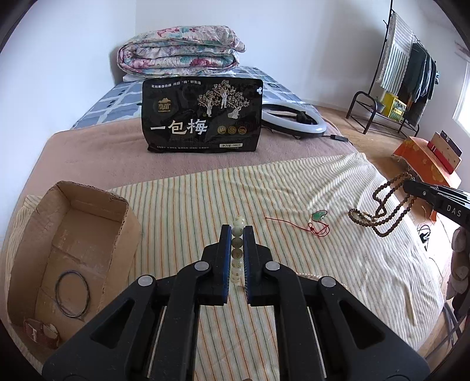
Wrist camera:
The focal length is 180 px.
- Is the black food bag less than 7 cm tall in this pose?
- no
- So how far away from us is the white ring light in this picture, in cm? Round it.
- about 46 cm
